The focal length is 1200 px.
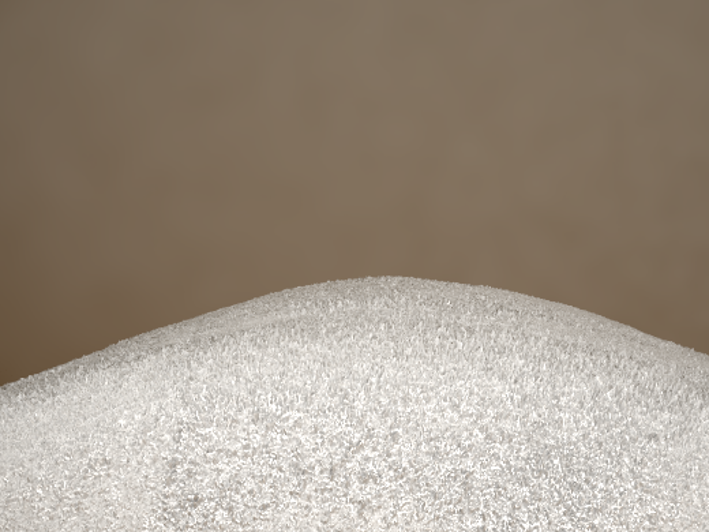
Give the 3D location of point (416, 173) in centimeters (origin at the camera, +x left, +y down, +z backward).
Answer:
(-16, -23, -309)

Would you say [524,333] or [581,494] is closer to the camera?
[581,494]

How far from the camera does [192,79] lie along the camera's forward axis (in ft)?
10.2

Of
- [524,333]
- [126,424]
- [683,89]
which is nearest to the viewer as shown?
[126,424]

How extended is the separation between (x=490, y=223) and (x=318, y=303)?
251 centimetres

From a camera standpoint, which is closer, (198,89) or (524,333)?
(524,333)

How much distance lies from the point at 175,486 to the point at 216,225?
2766 millimetres

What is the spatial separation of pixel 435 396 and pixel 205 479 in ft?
0.25

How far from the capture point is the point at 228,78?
3107 millimetres

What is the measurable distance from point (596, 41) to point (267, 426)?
9.25 ft

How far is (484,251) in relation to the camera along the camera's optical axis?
3089 millimetres

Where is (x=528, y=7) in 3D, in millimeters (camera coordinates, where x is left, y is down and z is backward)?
(-451, -662, -3063)

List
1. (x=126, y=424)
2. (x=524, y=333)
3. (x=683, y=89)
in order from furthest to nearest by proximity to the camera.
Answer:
(x=683, y=89)
(x=524, y=333)
(x=126, y=424)

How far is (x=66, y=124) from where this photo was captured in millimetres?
3133

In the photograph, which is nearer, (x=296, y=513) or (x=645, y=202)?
(x=296, y=513)

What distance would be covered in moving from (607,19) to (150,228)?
1.29 metres

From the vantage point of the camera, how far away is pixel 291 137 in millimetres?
3105

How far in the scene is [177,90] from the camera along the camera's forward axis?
312cm

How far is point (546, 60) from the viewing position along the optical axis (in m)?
3.06

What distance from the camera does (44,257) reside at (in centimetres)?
315

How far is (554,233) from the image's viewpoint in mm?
3081

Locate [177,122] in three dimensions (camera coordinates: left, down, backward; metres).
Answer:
(0.46, -0.37, -3.12)

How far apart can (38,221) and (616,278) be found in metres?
1.49
